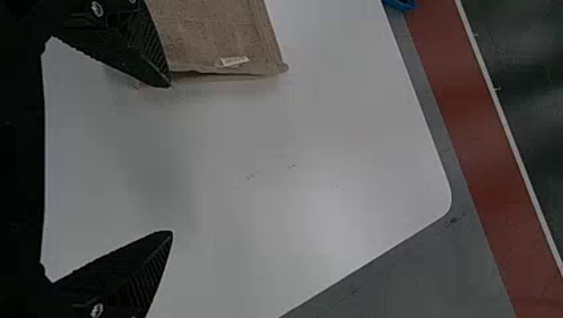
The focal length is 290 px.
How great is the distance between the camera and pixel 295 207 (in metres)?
0.311

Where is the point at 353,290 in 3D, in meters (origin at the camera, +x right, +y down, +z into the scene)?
(0.317, 0.622, 1.338)

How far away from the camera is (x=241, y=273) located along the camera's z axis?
26.6 cm

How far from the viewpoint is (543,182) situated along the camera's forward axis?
2.542 metres

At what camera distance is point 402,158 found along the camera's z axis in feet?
1.361

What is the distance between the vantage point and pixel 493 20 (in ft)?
9.315

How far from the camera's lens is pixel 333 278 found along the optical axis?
0.315 meters

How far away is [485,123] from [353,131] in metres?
2.464

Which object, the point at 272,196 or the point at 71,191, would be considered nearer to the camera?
the point at 71,191

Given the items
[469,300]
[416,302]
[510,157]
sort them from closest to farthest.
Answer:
[416,302] < [469,300] < [510,157]

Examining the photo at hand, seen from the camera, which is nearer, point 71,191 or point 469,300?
point 71,191

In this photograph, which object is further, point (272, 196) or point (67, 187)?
point (272, 196)

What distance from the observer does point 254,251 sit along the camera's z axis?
27.8 centimetres

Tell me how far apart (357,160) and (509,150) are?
2.720 metres

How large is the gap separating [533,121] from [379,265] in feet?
8.218

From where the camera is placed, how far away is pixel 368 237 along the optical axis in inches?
13.81

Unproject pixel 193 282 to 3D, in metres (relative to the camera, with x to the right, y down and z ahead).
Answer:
(-0.079, 0.107, 0.244)

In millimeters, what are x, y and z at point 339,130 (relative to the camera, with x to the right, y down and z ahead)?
(68, -35, 367)

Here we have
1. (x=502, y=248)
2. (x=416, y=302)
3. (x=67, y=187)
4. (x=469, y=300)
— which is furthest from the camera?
(x=502, y=248)

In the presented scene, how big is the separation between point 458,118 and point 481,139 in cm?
30.4

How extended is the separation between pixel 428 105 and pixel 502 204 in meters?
1.003

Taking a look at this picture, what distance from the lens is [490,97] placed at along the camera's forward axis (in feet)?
8.029

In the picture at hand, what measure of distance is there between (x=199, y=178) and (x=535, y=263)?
9.480 ft
